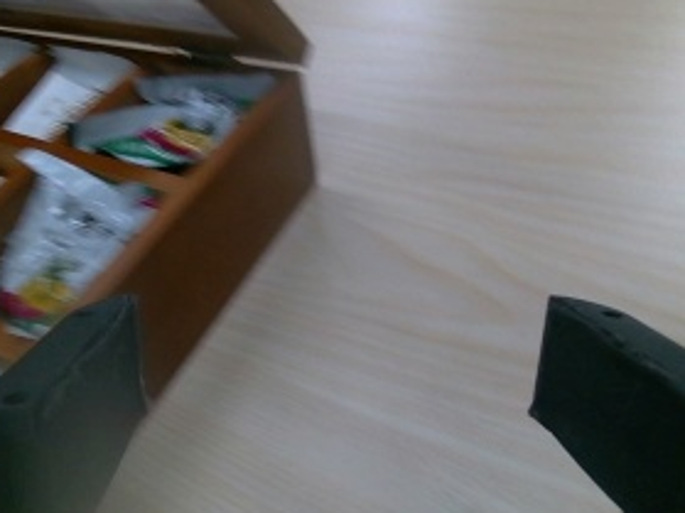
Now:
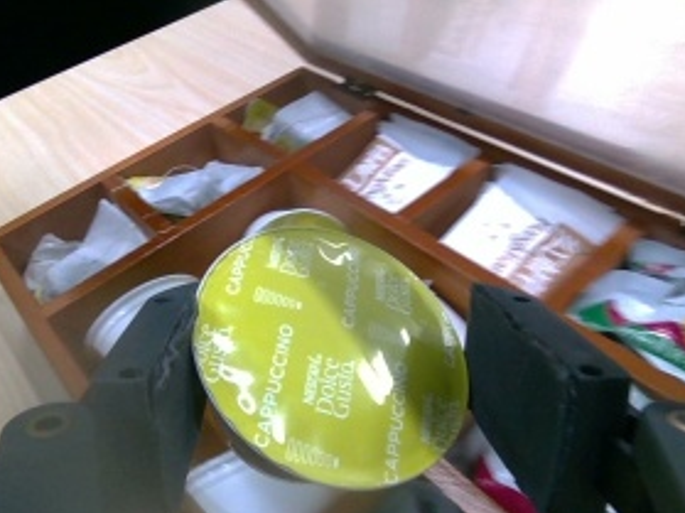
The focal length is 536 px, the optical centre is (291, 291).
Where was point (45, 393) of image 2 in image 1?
out of view
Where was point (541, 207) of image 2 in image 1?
[87, 78]
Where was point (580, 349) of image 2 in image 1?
on the gripper
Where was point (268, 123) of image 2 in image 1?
out of view
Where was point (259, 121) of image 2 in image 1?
out of view
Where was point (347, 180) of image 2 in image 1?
out of view
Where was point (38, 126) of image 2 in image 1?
out of view
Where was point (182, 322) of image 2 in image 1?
on the gripper
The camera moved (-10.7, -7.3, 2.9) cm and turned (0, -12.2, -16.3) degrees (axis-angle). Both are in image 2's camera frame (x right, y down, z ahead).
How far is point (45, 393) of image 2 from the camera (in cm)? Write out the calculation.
In image 1: out of view, so can't triangulate
Depth ≈ 23.8 cm
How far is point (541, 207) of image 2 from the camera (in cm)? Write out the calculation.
In image 1: (87, 78)
Lens distortion: small
Without the rotation = (87, 78) rotated by (0, 12.2, 16.3) degrees = (272, 56)
Parallax in x = 272 - 541 = -269 px
Pixels from centre = 272 - 291 = -19 px
Depth = (focal length · move right - pixels from centre · move ahead) / parallax = (536 · (-10.7) - (-19) · 2.9) / (-269) = (-5735.2 - (-55.1)) / (-269) = -5680.1 / (-269) = 21.1 cm
